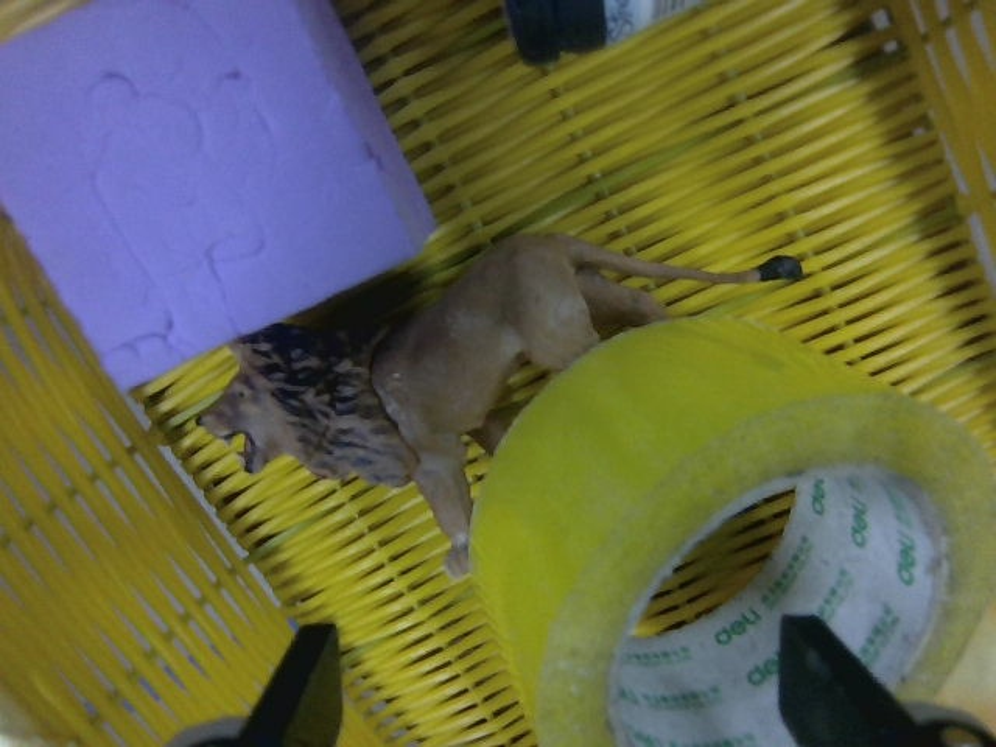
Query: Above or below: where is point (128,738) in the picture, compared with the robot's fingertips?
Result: below
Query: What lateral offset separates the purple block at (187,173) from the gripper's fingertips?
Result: 65 millimetres left
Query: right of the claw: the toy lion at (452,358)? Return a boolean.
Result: false
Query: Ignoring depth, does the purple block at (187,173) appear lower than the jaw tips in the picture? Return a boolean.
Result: false
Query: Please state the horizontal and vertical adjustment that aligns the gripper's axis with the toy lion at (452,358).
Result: 23 millimetres left / 61 millimetres up
